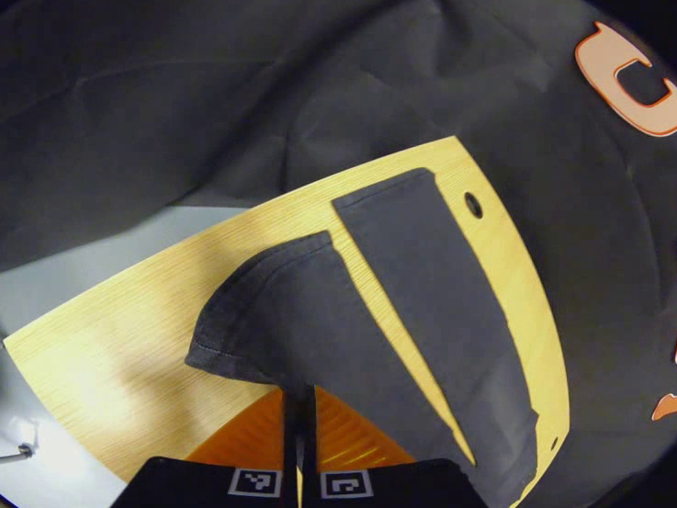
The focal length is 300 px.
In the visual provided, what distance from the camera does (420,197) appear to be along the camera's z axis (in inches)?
12.47

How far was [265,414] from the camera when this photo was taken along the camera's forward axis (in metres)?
0.104

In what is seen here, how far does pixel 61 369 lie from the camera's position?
101mm

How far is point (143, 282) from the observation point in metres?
0.150

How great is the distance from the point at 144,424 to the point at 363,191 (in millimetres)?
274

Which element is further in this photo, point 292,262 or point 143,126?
point 143,126

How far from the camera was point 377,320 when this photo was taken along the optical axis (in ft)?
0.770

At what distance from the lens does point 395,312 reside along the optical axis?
0.248 meters

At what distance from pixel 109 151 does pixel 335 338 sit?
547mm

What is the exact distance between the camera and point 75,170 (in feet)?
1.217

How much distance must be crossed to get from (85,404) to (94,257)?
84.6 centimetres

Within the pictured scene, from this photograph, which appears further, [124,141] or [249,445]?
[124,141]

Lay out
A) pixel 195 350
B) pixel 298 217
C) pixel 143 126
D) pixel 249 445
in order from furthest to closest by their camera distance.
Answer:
pixel 143 126 → pixel 298 217 → pixel 195 350 → pixel 249 445

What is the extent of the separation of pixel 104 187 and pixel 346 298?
0.622m

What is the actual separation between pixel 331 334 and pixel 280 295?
5.0 centimetres

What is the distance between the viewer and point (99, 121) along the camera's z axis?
1.029 ft

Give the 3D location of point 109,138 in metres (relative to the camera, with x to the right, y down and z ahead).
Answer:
(-0.393, -0.246, 0.366)

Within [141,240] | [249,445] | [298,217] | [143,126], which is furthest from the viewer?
[141,240]

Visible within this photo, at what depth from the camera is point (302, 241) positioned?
0.219 meters

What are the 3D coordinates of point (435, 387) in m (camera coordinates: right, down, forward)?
(0.099, 0.143, 0.247)

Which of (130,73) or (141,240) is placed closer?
(130,73)

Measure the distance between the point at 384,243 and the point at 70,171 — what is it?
0.576 meters

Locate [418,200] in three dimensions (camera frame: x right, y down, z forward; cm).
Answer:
(8.9, -6.7, 31.3)
